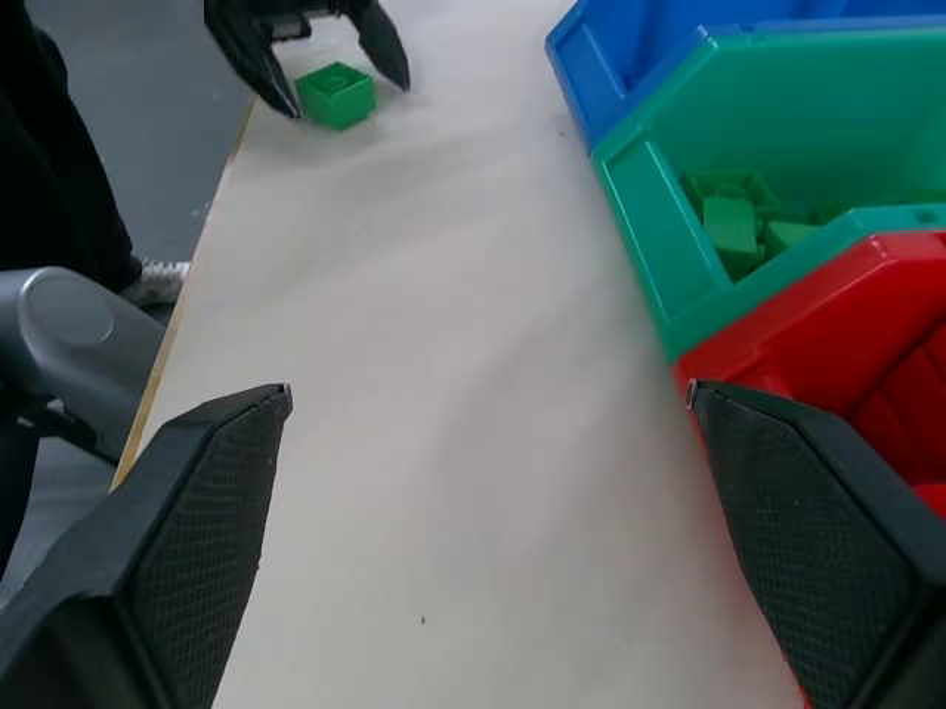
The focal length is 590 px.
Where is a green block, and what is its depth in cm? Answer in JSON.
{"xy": [336, 95], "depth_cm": 32.2}
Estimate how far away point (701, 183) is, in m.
0.261
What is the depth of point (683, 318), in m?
0.198
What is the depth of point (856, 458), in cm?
6.9
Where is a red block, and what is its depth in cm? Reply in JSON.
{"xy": [849, 343], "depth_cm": 17.0}
